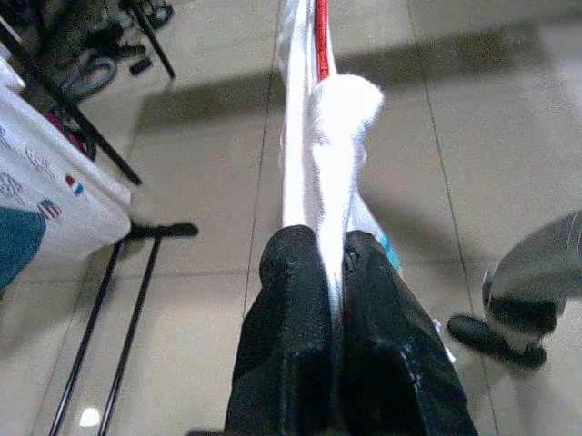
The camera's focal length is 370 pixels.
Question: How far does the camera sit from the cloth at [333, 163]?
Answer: 9.4 centimeters

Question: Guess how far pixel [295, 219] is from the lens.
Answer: 9.5 centimeters

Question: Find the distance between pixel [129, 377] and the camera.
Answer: 90.9 centimeters

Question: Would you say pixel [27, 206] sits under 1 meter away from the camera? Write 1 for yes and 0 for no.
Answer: 1

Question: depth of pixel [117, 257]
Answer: 111.4 centimeters

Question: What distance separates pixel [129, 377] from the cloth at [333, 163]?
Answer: 100.4 centimeters

